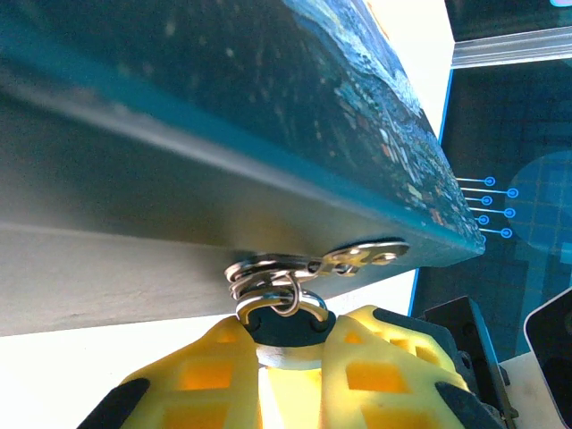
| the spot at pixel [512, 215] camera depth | 62 centimeters. |
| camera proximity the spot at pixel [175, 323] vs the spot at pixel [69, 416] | The spot at pixel [69, 416]. |
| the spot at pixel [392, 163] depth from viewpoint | 7 centimeters. |
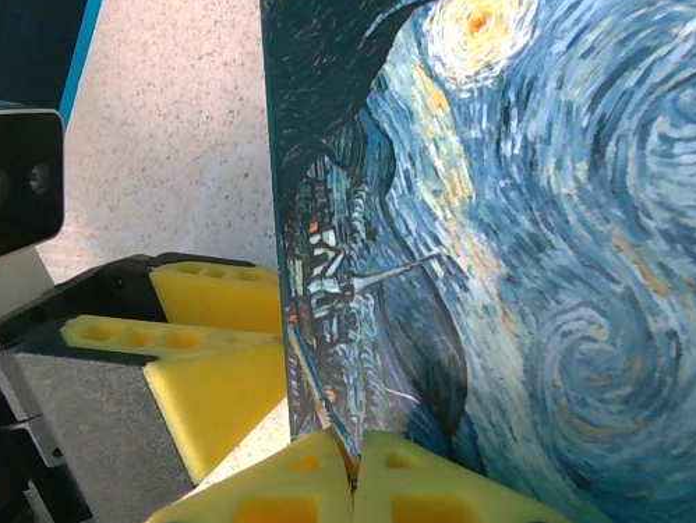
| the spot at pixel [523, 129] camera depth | 9 centimeters. |
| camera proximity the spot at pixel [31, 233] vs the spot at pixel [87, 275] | The spot at pixel [31, 233]. |
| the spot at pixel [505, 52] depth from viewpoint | 9 centimeters. |
